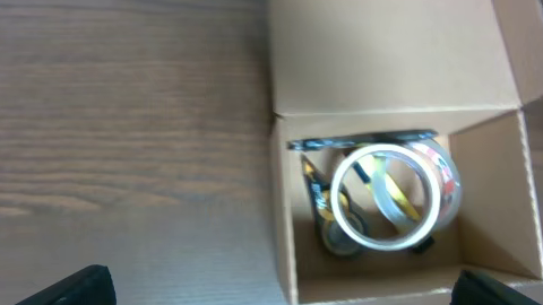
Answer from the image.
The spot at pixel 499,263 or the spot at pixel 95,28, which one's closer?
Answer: The spot at pixel 499,263
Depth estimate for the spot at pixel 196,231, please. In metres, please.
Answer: 0.343 meters
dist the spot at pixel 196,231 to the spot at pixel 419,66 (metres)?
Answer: 0.239 meters
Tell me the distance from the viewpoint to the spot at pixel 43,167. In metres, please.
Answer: 0.342 meters
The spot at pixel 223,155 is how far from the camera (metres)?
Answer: 0.356 meters
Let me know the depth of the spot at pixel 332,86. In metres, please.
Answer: 0.273 meters
